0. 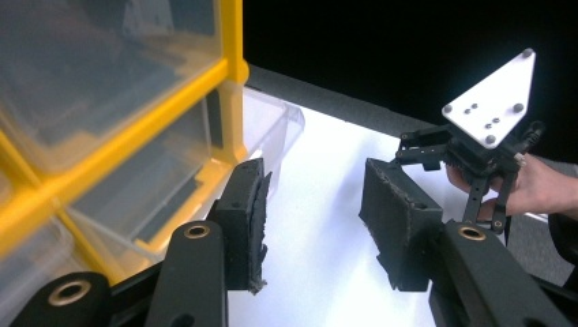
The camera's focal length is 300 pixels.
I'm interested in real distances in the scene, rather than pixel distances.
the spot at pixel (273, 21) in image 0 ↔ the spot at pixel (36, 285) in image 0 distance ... 149.5 centimeters
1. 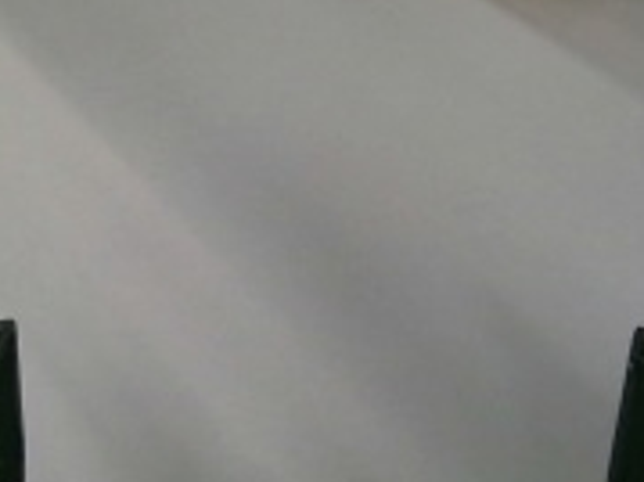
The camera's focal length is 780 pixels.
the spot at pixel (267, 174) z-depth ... 18.1 centimeters
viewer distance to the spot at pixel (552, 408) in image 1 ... 14.9 centimeters
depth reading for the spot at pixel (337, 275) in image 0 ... 32.0 centimeters
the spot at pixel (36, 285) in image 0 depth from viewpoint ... 11.4 centimeters
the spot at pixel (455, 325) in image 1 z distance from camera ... 15.9 centimeters
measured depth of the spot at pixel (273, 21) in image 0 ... 141.8 centimeters
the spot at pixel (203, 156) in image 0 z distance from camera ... 23.5 centimeters
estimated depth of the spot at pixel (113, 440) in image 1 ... 14.3 centimeters
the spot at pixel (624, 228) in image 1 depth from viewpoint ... 17.4 centimeters
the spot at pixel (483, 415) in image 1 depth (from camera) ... 14.8 centimeters
